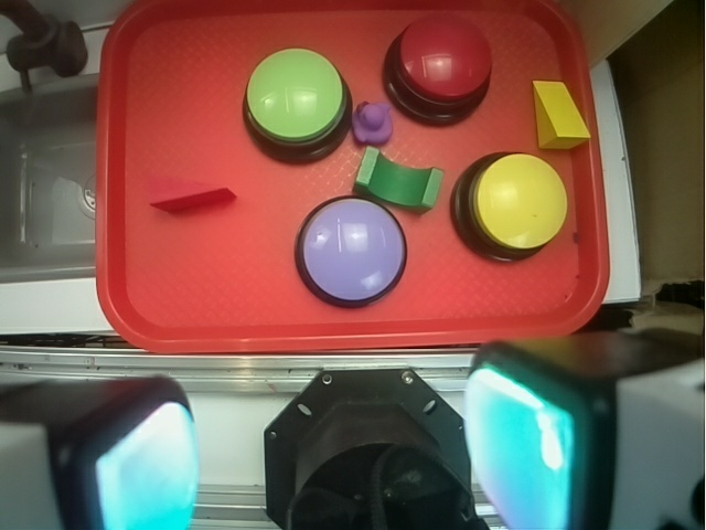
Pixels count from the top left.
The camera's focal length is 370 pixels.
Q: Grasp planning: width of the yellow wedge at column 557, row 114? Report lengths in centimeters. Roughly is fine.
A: 4 centimeters
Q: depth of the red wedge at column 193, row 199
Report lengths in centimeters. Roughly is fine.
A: 28 centimeters
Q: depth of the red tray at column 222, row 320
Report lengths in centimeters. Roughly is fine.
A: 29 centimeters
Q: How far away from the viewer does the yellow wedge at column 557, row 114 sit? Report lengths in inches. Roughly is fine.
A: 11 inches
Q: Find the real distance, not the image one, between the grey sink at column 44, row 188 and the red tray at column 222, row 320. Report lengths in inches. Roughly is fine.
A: 8 inches
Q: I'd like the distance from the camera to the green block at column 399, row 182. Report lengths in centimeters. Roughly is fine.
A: 28 centimeters
